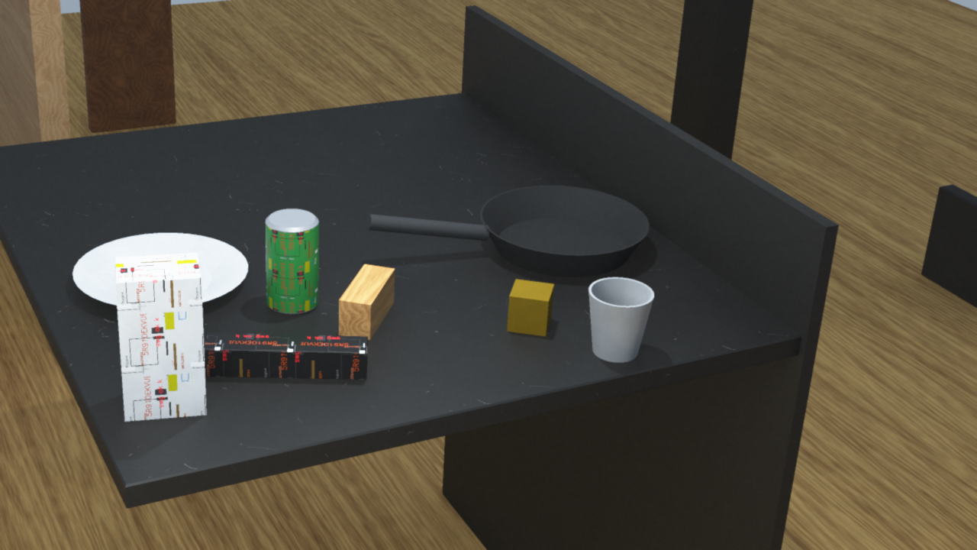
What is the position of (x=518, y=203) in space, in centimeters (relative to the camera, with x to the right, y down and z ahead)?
(4.4, -10.5, 212.3)

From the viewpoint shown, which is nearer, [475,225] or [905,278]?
[475,225]

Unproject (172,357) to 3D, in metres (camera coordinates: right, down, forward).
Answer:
(-0.344, 0.090, 1.569)

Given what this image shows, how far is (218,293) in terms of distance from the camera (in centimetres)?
183.7

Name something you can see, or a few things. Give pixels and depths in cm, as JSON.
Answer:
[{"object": "block", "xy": [530, 307], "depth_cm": 180.6}, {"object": "box", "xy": [161, 336], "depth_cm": 155.5}]

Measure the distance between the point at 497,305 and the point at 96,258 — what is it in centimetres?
53.6

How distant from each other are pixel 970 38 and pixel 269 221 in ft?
17.159

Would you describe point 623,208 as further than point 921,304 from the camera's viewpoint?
No

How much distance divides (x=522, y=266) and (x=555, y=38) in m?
4.141

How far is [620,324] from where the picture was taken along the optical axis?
173.7cm

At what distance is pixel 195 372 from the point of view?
1.584 meters

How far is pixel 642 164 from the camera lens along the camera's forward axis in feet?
7.003

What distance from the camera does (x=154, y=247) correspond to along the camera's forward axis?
1962 millimetres

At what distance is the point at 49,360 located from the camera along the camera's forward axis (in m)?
3.441

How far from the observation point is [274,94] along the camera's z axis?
5205 millimetres

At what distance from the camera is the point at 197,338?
156.6 centimetres

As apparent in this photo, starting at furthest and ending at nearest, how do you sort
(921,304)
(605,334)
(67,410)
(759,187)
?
(921,304) > (67,410) > (759,187) > (605,334)

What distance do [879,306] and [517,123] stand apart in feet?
5.981
